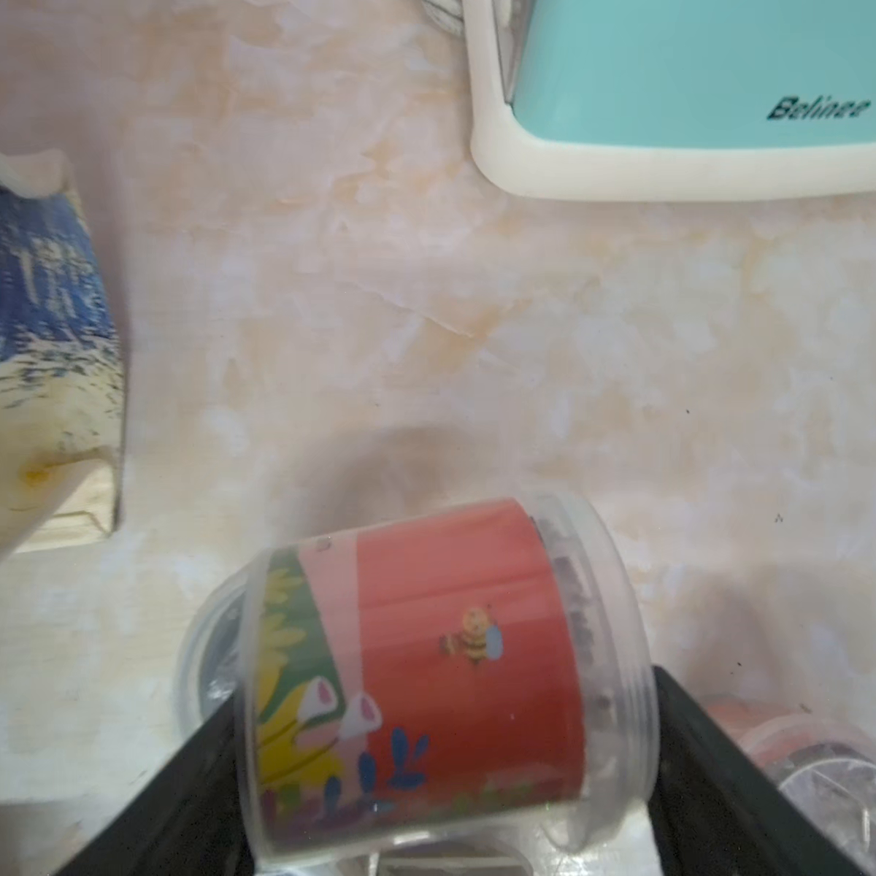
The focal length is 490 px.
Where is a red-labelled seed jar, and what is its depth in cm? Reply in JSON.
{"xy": [442, 668], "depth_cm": 7.5}
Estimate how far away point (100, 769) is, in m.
0.194
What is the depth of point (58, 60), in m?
0.261
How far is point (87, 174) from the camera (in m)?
0.248
